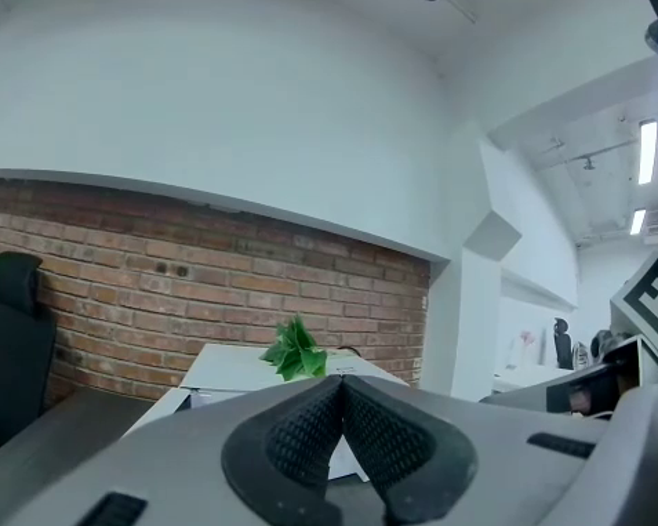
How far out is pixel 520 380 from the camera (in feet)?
2.95

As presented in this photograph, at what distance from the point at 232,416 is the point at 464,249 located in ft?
3.37

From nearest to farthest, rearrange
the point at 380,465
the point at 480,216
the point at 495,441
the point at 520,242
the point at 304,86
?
the point at 495,441 → the point at 380,465 → the point at 304,86 → the point at 480,216 → the point at 520,242

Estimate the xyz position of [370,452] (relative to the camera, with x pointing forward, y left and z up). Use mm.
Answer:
(72, -18, -86)

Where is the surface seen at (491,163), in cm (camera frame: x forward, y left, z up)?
(82.2, -80.3, 51.3)

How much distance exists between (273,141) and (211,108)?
0.25m

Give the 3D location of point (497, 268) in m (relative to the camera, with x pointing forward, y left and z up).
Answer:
(0.937, -0.915, -0.019)

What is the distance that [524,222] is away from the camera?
4.690 ft

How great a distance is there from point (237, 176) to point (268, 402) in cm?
63.1

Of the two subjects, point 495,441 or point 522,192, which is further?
point 522,192

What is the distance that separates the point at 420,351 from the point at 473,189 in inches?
32.18

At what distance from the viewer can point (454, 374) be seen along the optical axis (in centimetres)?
73.1

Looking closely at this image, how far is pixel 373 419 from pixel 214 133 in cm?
77.0

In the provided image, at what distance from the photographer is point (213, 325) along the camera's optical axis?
602 millimetres

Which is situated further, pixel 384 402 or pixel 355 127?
pixel 355 127

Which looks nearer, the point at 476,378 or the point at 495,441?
the point at 495,441

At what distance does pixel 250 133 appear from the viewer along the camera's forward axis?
1.965 feet

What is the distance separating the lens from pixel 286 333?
42.1 centimetres

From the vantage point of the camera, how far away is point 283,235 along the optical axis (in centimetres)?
73.4

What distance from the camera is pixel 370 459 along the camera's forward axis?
0.234 feet

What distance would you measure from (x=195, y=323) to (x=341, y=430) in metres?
0.66

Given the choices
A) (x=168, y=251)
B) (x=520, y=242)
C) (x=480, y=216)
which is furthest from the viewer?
(x=520, y=242)

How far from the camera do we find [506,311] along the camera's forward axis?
1358 millimetres
